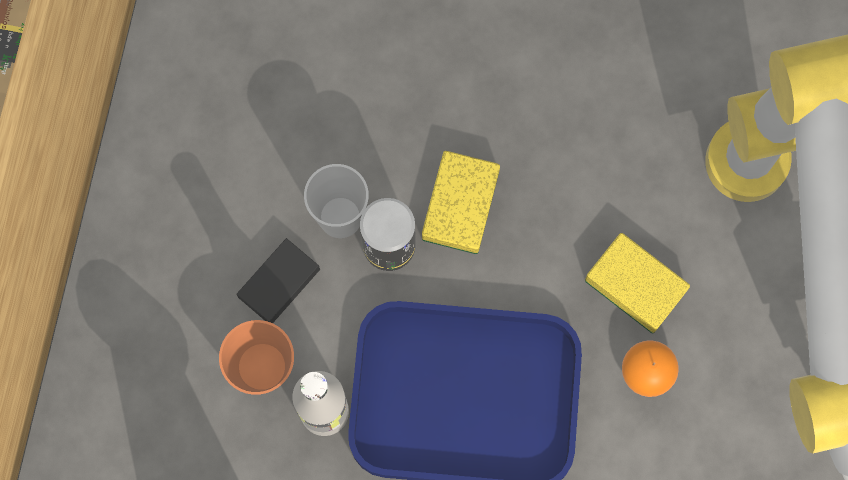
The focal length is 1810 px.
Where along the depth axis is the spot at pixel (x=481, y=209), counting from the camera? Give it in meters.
2.26m.
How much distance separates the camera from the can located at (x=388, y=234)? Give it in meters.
2.16m.
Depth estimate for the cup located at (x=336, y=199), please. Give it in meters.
2.29m.
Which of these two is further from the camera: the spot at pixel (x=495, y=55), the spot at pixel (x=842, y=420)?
The spot at pixel (x=495, y=55).
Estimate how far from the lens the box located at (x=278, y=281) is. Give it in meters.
2.24m.
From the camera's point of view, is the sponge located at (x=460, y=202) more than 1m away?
Yep.
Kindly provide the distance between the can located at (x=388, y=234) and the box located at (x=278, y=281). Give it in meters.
0.17m.
